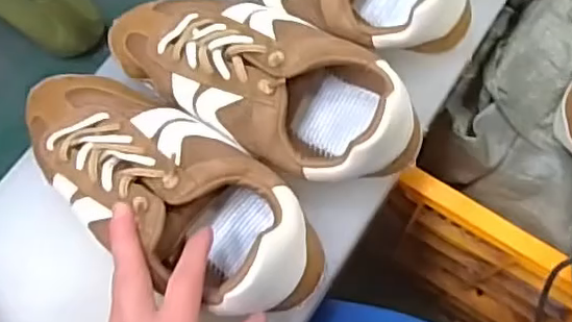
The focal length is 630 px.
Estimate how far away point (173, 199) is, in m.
0.396
